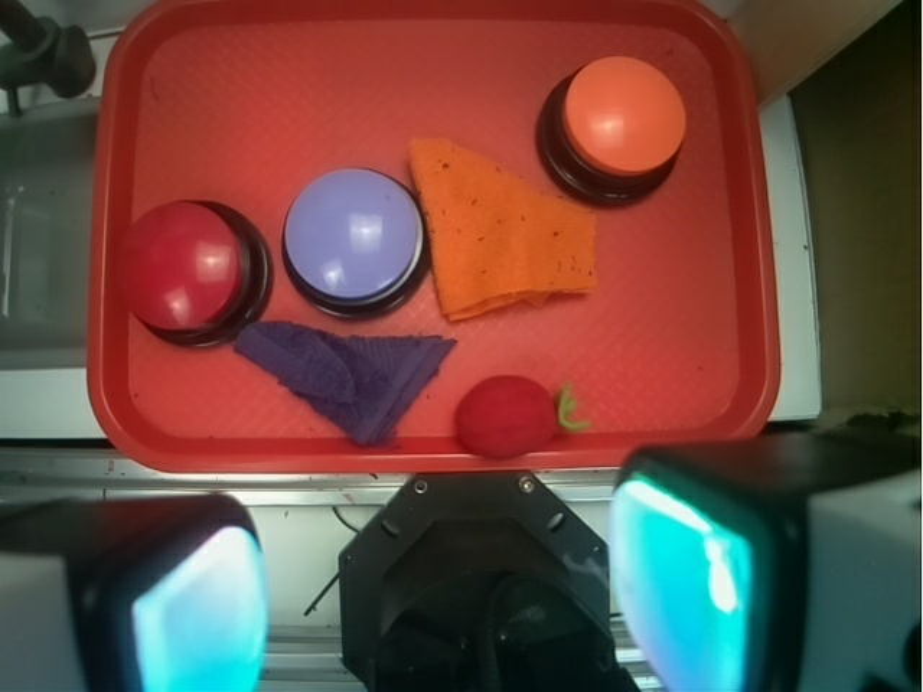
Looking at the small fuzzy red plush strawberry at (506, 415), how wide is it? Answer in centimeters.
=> about 5.4 cm
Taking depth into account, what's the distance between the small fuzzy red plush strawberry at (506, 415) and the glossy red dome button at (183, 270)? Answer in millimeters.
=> about 186 mm
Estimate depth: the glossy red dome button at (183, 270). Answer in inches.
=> about 9.8 in
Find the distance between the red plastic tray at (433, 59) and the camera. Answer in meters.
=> about 0.289 m
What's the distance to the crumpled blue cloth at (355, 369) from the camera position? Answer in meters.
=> about 0.268 m
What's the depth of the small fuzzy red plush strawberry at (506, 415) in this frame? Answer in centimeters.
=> about 24.2 cm
